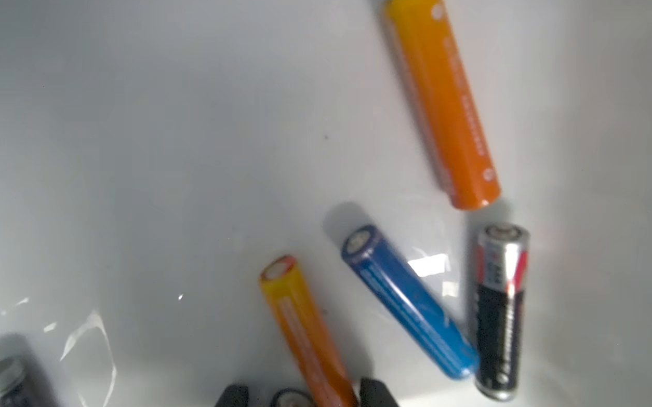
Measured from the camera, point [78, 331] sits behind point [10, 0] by 1 in.
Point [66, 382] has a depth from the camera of 3 in.
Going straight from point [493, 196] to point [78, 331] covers 4 in.
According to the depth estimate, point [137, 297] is 3 in from the camera.
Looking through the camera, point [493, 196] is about 3 in away.
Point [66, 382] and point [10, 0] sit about 3 in from each other.
